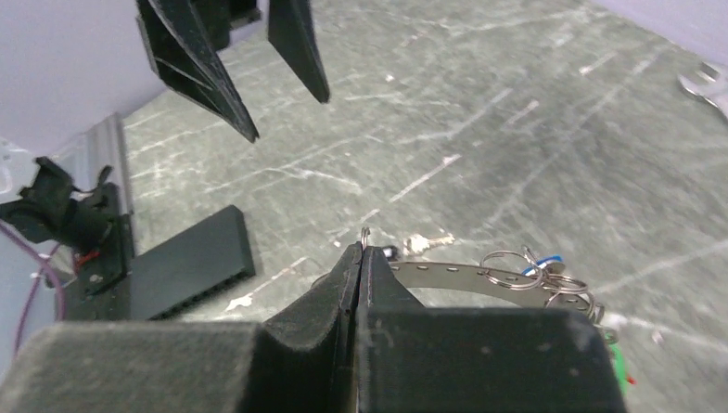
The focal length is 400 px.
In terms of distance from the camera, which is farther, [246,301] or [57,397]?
[246,301]

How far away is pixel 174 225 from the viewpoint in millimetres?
583

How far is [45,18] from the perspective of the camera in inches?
25.53

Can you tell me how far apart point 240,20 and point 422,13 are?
1.320 feet

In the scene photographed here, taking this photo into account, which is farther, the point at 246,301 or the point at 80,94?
the point at 80,94

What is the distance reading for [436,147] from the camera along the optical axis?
48.7 cm

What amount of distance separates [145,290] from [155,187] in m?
0.199

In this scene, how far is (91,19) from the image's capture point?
67.5 centimetres

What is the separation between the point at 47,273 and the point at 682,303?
2.617 feet

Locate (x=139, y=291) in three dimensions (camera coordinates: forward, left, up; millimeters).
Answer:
(509, 278, -106)

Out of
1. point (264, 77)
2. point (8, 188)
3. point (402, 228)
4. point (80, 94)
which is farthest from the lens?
point (80, 94)

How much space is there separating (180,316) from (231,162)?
0.227 meters

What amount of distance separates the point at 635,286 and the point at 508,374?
1.262 ft

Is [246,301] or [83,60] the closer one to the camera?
[246,301]

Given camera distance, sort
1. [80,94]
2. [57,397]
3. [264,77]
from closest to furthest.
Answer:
[57,397] < [264,77] < [80,94]

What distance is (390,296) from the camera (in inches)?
3.66

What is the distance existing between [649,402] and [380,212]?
0.981ft

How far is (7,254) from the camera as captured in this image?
0.687m

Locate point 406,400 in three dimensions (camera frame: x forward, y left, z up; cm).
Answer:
(3.0, -0.3, -1.4)

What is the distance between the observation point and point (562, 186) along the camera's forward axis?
405 millimetres

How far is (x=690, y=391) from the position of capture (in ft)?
0.955

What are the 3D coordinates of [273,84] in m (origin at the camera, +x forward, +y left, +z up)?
(0.666, 0.149, 0.200)

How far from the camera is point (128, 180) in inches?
26.69
